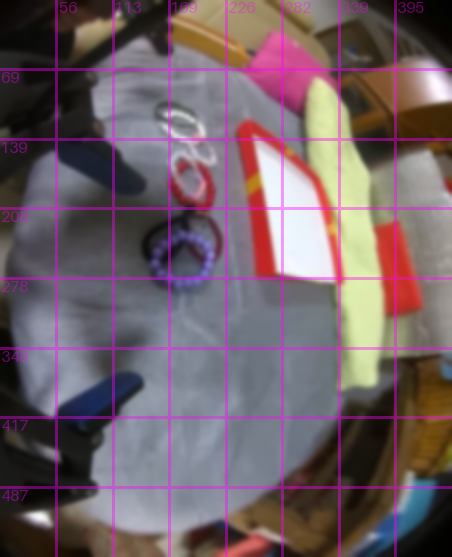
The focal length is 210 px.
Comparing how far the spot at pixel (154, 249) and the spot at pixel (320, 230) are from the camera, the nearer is the spot at pixel (154, 249).
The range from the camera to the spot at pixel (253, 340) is 245 mm.
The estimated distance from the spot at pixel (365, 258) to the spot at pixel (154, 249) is 509 mm.
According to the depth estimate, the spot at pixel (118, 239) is 170 mm from the camera.
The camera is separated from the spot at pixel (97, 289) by 156 mm.
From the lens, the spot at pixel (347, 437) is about 538 mm away.
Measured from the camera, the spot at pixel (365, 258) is 427 mm away.
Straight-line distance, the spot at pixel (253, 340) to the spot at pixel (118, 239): 186 mm.
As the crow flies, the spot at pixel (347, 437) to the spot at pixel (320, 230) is 804 mm.
